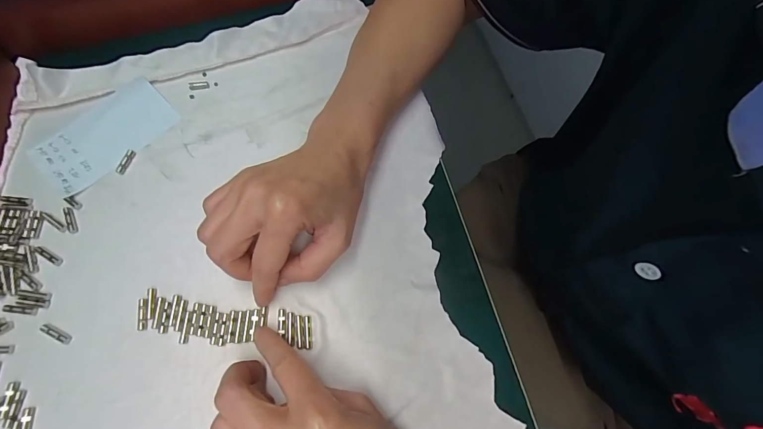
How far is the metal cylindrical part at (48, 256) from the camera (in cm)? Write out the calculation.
Opposite edges: (34, 246), (61, 264)
Real size ≈ 2.3 cm
Size in the image = √((61 − 34)² + (264 − 246)²) = 32 px
Focal length ≈ 350 px
Depth = focal length × real size ÷ size in the image = 350 × 2.3 ÷ 32 = 25.2 cm
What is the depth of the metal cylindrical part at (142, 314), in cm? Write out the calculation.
Opposite edges: (142, 298), (142, 330)
Real size ≈ 2.1 cm
Size in the image = 330 − 298 = 32 px
Depth = focal length × real size ÷ size in the image = 350 × 2.1 ÷ 32 = 23.0 cm
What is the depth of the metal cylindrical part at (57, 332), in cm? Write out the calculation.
Opposite edges: (41, 325), (70, 342)
Real size ≈ 2.2 cm
Size in the image = √((70 − 41)² + (342 − 325)²) = 34 px
Depth = focal length × real size ÷ size in the image = 350 × 2.2 ÷ 34 = 22.6 cm
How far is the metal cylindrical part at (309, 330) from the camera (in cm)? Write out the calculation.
Opposite edges: (308, 315), (309, 349)
Real size ≈ 2.2 cm
Size in the image = √((309 − 308)² + (349 − 315)²) = 34 px
Depth = focal length × real size ÷ size in the image = 350 × 2.2 ÷ 34 = 22.6 cm
